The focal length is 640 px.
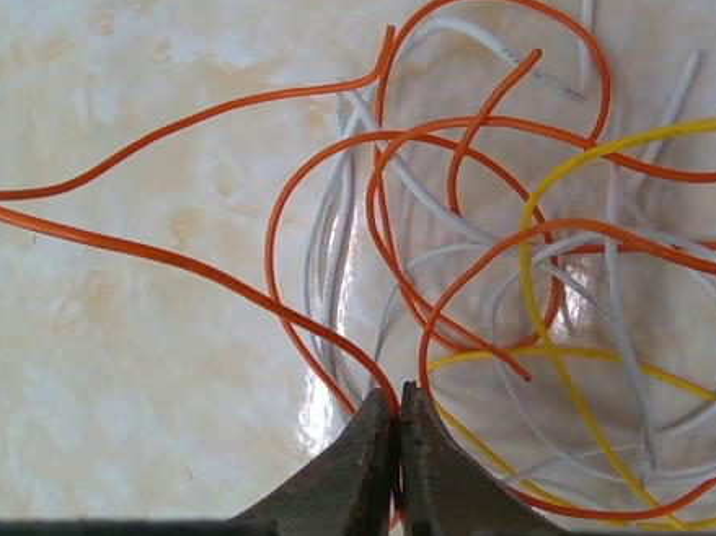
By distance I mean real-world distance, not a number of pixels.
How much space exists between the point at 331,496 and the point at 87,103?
200mm

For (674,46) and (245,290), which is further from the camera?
(245,290)

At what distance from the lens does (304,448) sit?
0.645 ft

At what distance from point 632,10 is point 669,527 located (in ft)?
0.410

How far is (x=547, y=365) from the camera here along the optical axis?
16.0 cm

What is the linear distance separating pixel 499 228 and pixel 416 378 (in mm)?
48

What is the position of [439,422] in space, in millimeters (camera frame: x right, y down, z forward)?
(15, 29, 117)

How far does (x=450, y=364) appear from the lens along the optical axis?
0.173 m

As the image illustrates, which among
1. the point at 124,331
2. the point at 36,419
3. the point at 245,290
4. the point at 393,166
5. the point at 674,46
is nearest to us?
the point at 674,46

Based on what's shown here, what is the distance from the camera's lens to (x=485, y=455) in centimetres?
16.8

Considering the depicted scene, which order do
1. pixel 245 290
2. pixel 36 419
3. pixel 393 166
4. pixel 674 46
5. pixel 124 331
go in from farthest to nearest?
pixel 36 419
pixel 124 331
pixel 245 290
pixel 393 166
pixel 674 46

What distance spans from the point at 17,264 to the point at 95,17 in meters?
0.098

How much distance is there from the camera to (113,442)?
0.237 meters

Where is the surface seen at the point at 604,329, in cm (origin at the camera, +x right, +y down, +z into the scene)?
(6.1, 1.5, 15.3)

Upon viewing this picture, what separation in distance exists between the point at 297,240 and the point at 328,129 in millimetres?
34

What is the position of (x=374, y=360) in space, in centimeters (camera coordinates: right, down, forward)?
(0.5, 2.7, 18.2)

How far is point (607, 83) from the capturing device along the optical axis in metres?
0.152

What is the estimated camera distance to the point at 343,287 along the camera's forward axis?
0.189 meters

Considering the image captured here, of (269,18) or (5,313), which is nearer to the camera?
(269,18)

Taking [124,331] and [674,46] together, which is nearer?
[674,46]

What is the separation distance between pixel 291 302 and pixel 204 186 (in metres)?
0.049

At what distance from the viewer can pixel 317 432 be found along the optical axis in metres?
0.194

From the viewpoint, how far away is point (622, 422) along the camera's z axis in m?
0.151
